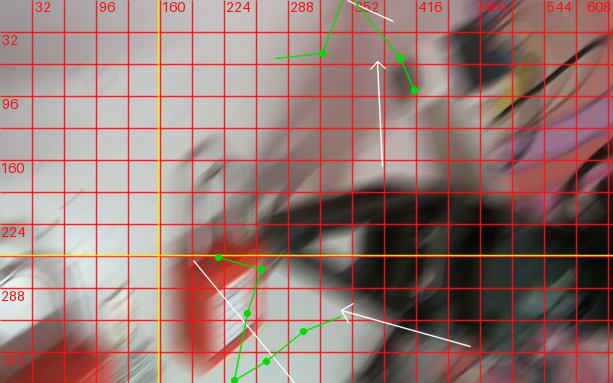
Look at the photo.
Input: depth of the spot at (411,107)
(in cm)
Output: 23.6 centimetres
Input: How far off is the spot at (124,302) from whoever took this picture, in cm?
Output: 16.4 centimetres
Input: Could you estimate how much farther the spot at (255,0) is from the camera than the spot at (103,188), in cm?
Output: 4.7 centimetres
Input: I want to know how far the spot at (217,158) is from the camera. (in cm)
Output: 19.5 centimetres
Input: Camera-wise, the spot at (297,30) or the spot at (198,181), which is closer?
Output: the spot at (198,181)
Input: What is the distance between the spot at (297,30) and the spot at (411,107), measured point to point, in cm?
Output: 7.1 centimetres
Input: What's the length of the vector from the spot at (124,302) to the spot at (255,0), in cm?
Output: 13.7 centimetres
